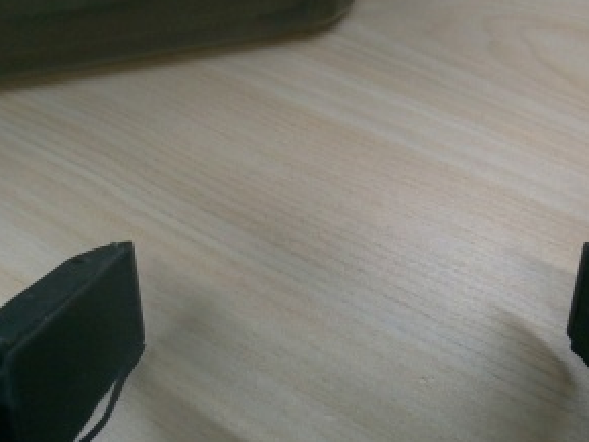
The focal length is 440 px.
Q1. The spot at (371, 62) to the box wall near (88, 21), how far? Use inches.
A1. The distance is about 3.8 inches.

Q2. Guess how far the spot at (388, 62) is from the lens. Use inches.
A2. About 5.8 inches.

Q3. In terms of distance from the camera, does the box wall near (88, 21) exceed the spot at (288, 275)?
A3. yes

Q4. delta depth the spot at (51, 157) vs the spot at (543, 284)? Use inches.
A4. 0.9 inches.

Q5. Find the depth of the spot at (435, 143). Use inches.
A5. It's 5.1 inches away.

